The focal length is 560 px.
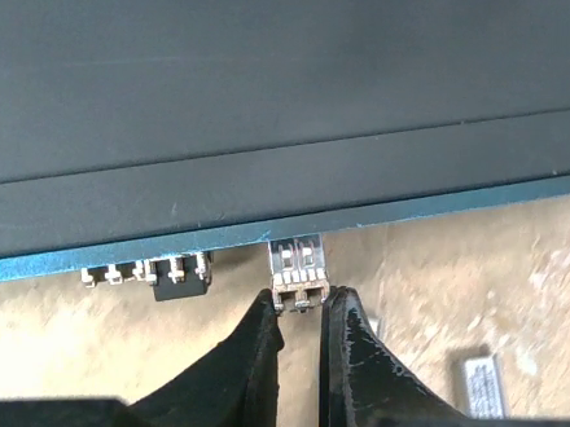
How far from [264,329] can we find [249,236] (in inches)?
0.83

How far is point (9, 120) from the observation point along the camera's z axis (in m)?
0.123

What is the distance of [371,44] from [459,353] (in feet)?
0.332

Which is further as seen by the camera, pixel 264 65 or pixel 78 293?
pixel 78 293

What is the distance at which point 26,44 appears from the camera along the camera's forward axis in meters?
0.123

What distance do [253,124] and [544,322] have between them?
11.7cm

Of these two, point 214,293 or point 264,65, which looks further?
point 214,293

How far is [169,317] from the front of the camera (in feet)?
0.547

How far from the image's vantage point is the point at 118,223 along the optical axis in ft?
0.409

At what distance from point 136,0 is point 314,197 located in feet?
0.188

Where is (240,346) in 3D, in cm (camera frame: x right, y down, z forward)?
(-0.8, 2.5, 10.6)

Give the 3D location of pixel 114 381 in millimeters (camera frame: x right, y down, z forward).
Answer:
(-49, 48, 166)

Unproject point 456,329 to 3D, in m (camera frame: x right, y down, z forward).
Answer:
(0.054, 0.036, 0.171)

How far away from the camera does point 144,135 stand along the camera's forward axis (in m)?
0.124

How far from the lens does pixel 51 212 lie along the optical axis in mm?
124

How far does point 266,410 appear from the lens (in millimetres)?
94

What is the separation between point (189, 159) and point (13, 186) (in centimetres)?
3.7

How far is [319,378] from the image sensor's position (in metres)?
0.169

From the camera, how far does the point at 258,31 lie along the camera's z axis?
12.4cm

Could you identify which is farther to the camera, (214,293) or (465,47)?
(214,293)

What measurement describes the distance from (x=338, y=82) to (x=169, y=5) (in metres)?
0.040
